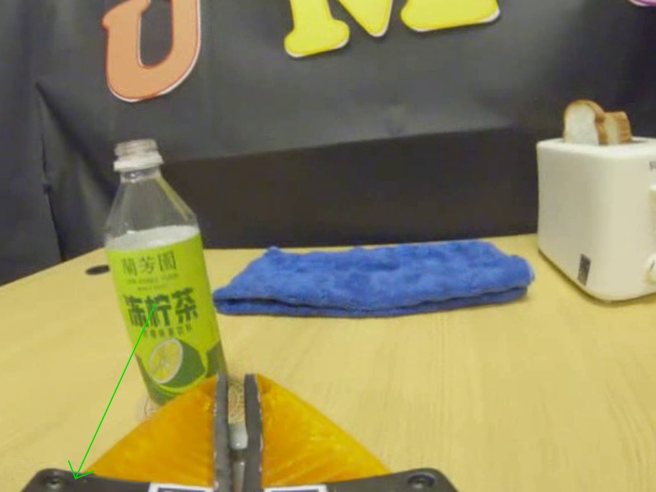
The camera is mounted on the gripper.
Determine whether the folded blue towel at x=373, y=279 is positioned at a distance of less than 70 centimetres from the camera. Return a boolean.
true

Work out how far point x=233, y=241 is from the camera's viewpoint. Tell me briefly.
About 74.1 centimetres.

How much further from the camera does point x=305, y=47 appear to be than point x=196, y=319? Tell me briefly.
Approximately 35.6 centimetres.

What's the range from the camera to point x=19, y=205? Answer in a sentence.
Its depth is about 85.1 centimetres.

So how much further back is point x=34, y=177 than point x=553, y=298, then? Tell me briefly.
Roughly 49.9 centimetres farther from the camera.

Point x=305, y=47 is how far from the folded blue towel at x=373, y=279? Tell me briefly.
About 41.4 centimetres apart.

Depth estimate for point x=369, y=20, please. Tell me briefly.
Maybe 52.3 centimetres.

